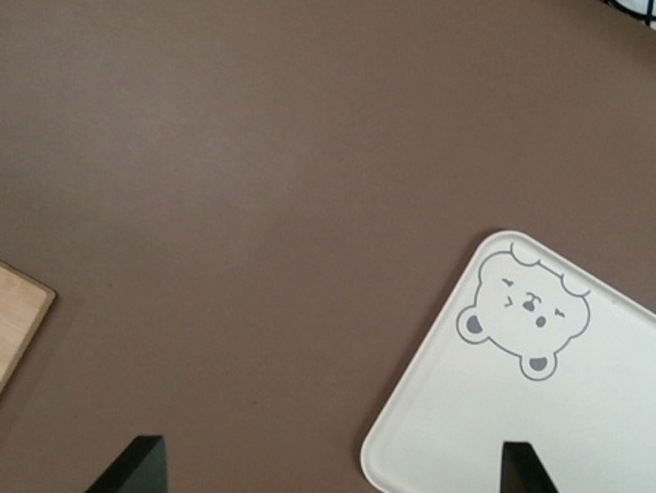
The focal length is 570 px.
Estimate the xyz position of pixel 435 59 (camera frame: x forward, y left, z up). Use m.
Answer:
(0.527, -0.101, 0.174)

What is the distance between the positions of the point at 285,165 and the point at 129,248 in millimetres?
159

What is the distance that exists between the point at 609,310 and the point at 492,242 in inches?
5.07

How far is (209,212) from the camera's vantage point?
52.6cm

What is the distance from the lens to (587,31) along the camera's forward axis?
524mm

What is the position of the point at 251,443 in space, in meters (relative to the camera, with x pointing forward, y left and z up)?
(0.518, 0.068, -0.179)

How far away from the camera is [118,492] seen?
12.4cm

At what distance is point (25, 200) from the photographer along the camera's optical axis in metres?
0.53

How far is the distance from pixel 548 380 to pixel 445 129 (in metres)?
0.25

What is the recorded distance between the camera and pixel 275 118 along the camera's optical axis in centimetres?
52.7

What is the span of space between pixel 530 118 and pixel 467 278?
16.2 cm

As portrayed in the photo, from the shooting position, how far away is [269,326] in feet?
1.71

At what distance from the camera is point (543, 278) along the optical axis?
51.6 cm

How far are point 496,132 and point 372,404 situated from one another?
10.91 inches

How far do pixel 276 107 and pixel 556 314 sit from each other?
322mm

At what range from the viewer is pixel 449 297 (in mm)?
513

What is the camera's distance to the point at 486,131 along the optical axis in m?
0.52

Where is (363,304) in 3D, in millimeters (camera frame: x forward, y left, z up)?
(521, -33, -53)
